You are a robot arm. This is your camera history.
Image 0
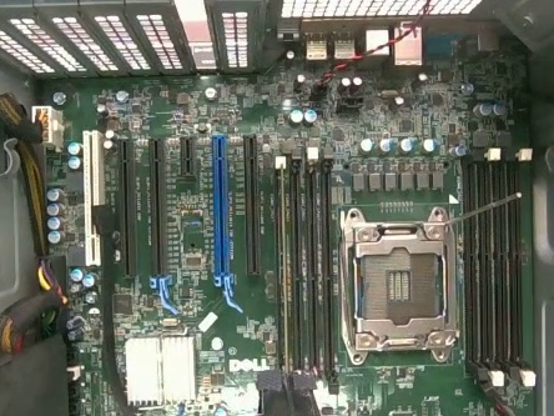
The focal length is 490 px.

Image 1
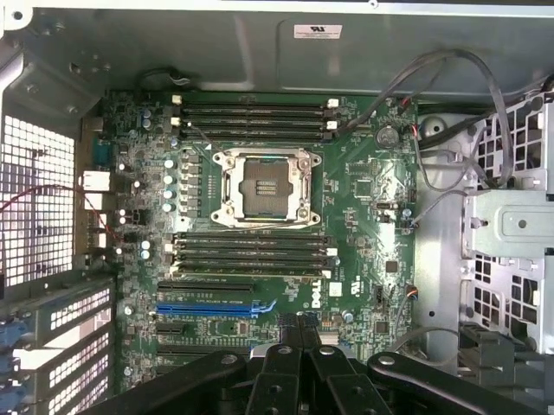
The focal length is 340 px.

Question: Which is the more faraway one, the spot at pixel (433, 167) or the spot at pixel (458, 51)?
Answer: the spot at pixel (433, 167)

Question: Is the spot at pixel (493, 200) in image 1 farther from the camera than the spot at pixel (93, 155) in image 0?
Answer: no

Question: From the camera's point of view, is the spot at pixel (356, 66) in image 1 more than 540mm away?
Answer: no

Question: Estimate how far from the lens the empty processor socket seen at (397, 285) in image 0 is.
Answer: 327mm

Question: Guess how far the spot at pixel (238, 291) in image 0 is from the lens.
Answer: 324mm

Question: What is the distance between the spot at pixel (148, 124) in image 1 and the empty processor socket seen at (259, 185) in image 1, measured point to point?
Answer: 121mm

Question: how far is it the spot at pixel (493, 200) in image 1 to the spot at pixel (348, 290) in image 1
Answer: 147mm

